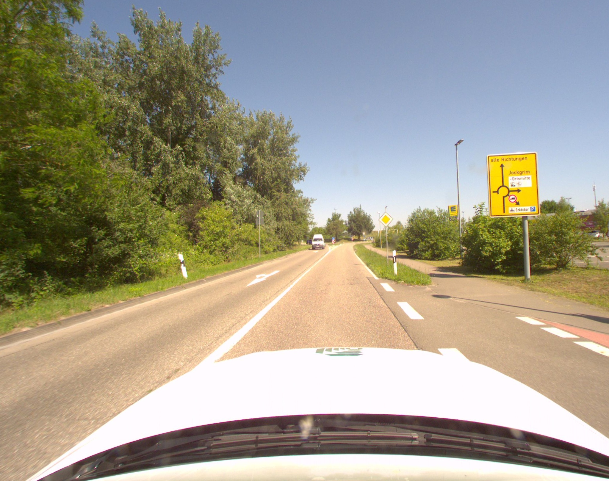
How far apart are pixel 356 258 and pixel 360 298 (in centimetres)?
1400

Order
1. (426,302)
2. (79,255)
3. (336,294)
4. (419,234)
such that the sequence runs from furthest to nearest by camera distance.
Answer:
(419,234), (79,255), (336,294), (426,302)

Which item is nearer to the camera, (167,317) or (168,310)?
(167,317)

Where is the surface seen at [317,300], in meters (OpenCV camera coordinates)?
(0.37, 1.46, 7.17)

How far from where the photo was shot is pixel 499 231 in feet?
37.2

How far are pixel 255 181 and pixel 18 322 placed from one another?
1424 inches

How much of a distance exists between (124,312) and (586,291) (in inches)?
472

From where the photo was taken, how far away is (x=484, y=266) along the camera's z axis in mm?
12366

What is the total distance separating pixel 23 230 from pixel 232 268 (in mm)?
7295

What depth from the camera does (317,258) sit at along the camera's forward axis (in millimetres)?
22176

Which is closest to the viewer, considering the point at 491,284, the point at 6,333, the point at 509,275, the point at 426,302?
the point at 6,333

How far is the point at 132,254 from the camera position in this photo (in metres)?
11.4

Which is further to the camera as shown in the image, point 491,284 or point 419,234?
point 419,234

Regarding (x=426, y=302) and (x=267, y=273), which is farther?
(x=267, y=273)

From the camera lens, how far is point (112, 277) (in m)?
11.3

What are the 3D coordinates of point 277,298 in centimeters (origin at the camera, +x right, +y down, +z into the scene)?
(-66, 148, 763)

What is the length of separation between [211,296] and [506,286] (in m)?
8.63

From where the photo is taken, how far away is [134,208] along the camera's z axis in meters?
12.1

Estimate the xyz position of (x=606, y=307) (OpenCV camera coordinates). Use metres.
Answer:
(6.16, 1.36, 5.25)

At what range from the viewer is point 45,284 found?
9.67 metres

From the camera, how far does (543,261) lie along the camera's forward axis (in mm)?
12375

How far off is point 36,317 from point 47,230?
5.15 m

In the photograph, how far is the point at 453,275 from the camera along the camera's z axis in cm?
1121
